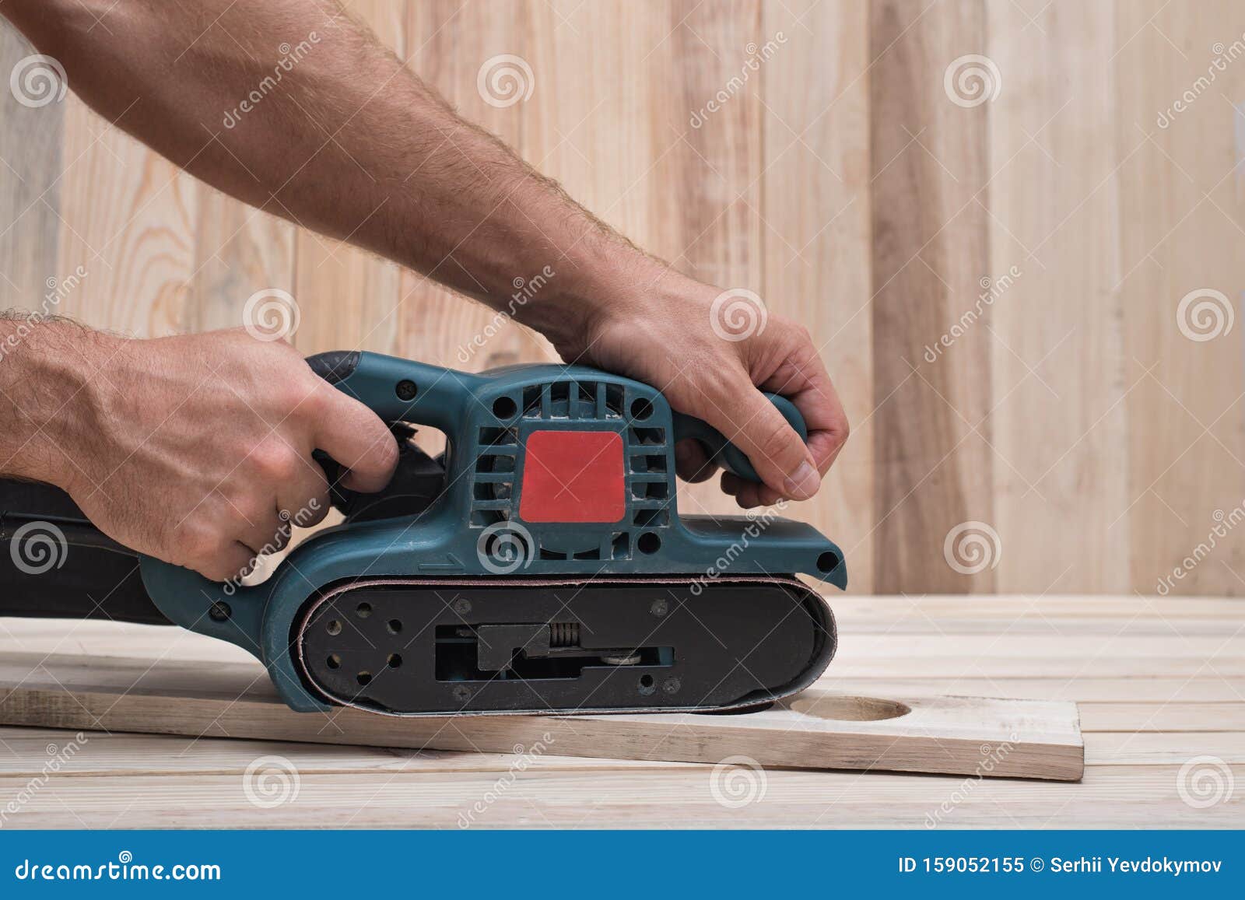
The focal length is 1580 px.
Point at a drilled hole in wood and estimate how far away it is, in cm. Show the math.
Position in the image: (848, 707)
Endpoints: (790, 703), (910, 711)
Size in pixels = sqrt((910 - 790)**2 + (711 - 703)**2) = 120 px
True size ~ 4.7 cm
Depth = focal length * true size / size in pixels = 1580 * 4.7 / 120 = 61.9 cm
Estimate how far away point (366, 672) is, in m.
0.566
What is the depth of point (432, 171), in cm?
67.9
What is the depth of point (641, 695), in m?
0.585
